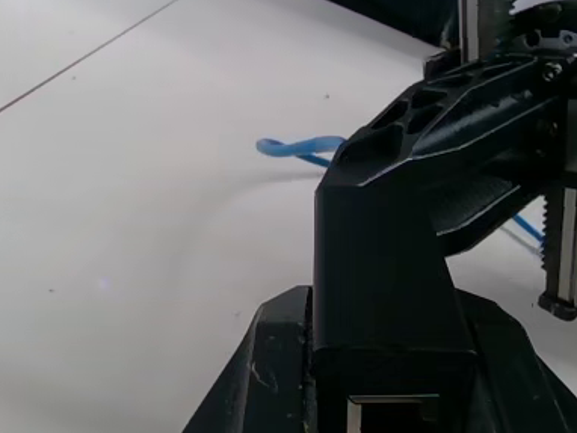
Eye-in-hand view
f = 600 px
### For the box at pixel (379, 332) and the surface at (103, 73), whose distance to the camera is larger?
The surface at (103, 73)

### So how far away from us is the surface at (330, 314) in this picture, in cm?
7.2 cm

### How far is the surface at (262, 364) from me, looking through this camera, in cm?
6.8 cm

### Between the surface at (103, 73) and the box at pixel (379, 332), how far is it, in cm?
34.6 cm

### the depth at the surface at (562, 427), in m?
0.060 m

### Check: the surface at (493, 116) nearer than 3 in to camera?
No

